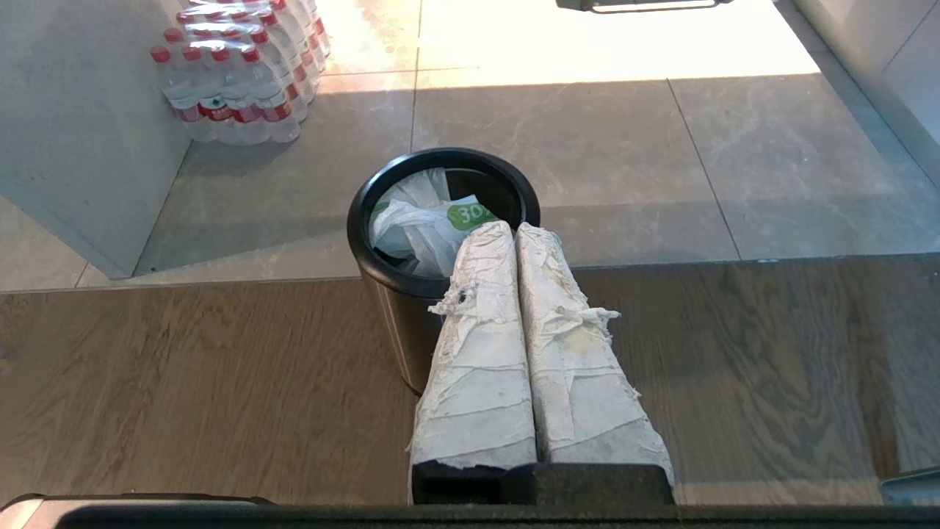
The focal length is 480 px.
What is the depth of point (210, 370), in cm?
79.1
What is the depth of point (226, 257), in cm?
91.6
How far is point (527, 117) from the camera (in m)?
1.104
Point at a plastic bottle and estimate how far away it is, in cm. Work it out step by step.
Pixel: (178, 87)
Opposite edges: (163, 46), (198, 140)
Size in the image = √((198 - 163)² + (140 - 46)²) = 100 px
Actual size ≈ 20.3 cm
Depth = focal length · actual size / size in the image = 480 · 20.3 / 100 = 97.4 cm
